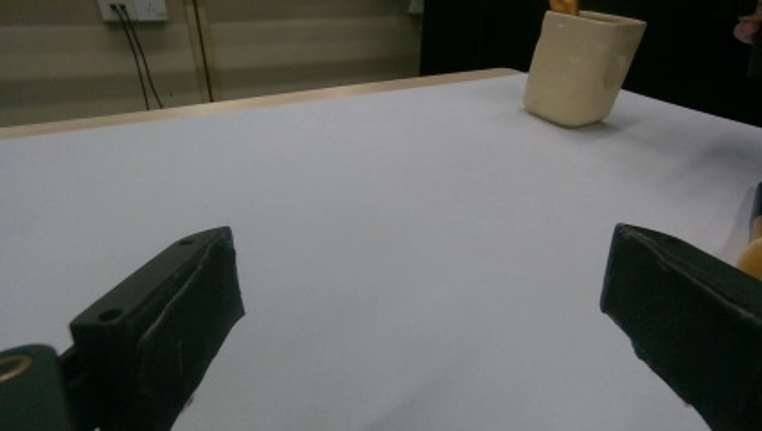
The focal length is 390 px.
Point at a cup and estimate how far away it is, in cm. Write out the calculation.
Pixel: (583, 69)
Edge pixels: (534, 52), (624, 80)
Size in the image = √((624 - 534)² + (80 - 52)²) = 94 px
Physical size ≈ 10.0 cm
Depth = focal length × physical size / size in the image = 390 × 10.0 / 94 = 41.5 cm
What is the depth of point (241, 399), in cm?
15.4
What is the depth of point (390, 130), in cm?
39.2
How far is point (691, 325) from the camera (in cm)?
6.9
